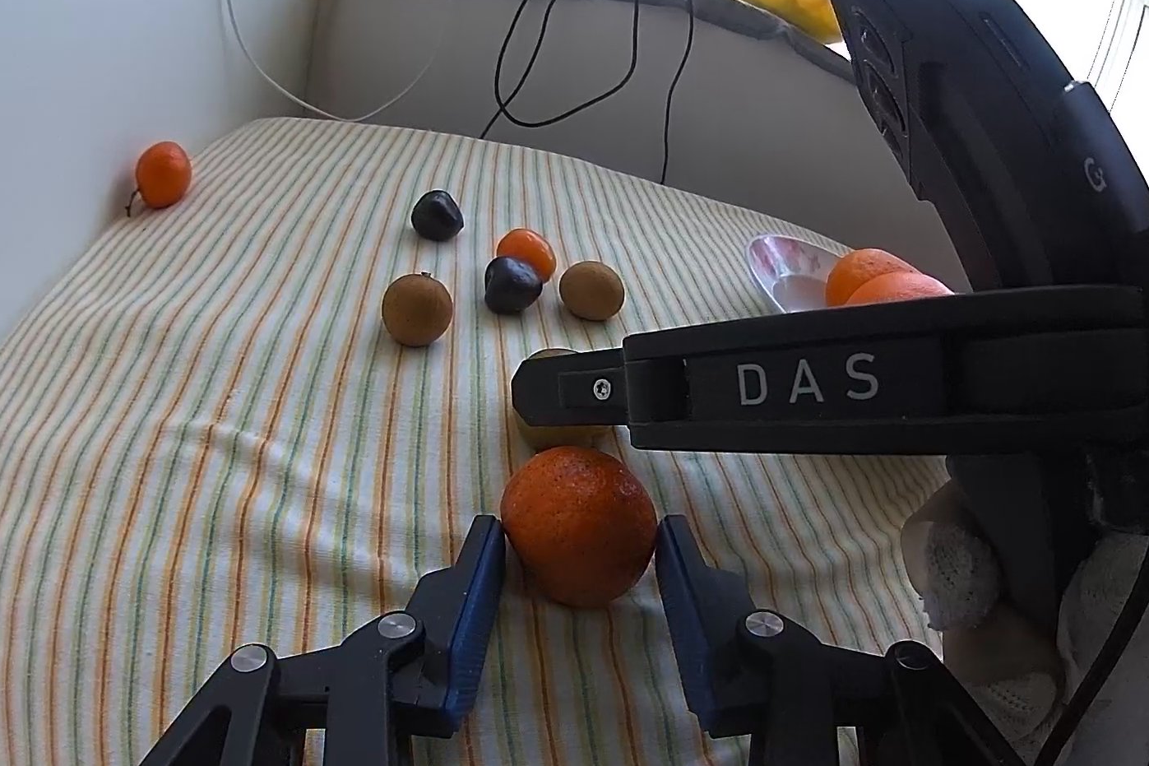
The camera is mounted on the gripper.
which direction does the striped cloth at (200, 456) need to be dragged to reach the large orange at (579, 519), right or left? Right.
With the small orange fruit at (858, 266) as the reference, is the brown round fruit at (414, 307) to its left or right in the image? Left.
camera-relative depth of the small orange fruit at (858, 266) versus the striped cloth at (200, 456): closer or farther? Farther.
Does the large orange at (579, 519) span more than 1 cm in width? Yes.
Which way does the striped cloth at (200, 456) need to move relative to the camera to reach the brown round fruit at (414, 307), farther or closer? Farther.
